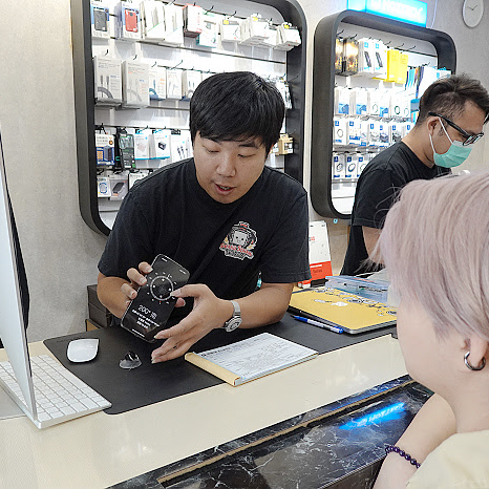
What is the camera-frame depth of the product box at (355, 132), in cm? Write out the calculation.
Opposite edges: (356, 118), (356, 145)
Actual size across the view ≈ 20.7 cm
Size in pixels = 145 - 118 = 27 px
Focal length ≈ 500 px
Depth = focal length · actual size / size in pixels = 500 · 20.7 / 27 = 383.3 cm
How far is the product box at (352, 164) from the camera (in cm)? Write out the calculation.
Opposite edges: (351, 153), (351, 178)
Actual size across the view ≈ 19.5 cm
Size in pixels = 178 - 153 = 25 px
Depth = focal length · actual size / size in pixels = 500 · 19.5 / 25 = 390.0 cm
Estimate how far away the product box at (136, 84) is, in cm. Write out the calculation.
Opposite edges: (136, 60), (136, 107)
Actual size across the view ≈ 25.7 cm
Size in pixels = 107 - 60 = 47 px
Depth = focal length · actual size / size in pixels = 500 · 25.7 / 47 = 273.4 cm
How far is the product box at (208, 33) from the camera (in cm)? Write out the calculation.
Opposite edges: (209, 14), (208, 47)
Actual size across the view ≈ 20.3 cm
Size in pixels = √((209 - 208)² + (47 - 14)²) = 33 px
Depth = focal length · actual size / size in pixels = 500 · 20.3 / 33 = 307.6 cm
